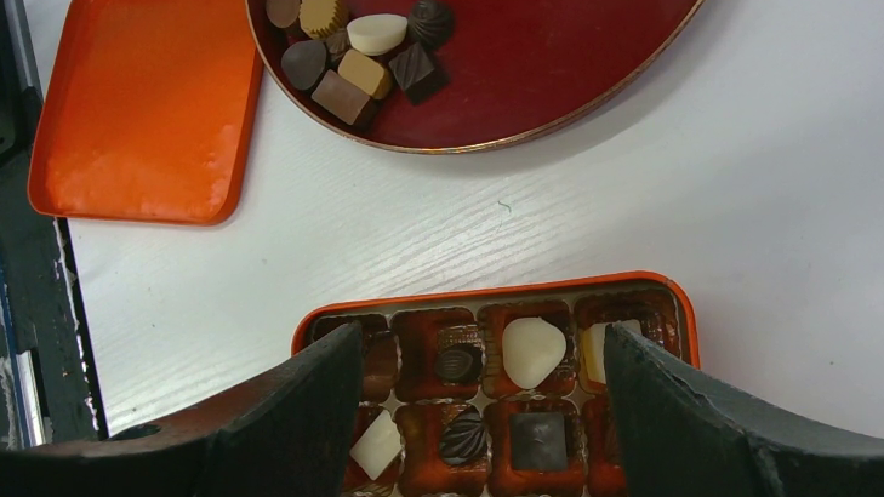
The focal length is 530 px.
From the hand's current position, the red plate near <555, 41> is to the right.
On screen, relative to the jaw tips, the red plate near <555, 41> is higher.
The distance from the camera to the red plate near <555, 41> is 29.3 centimeters.
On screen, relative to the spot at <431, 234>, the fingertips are lower.
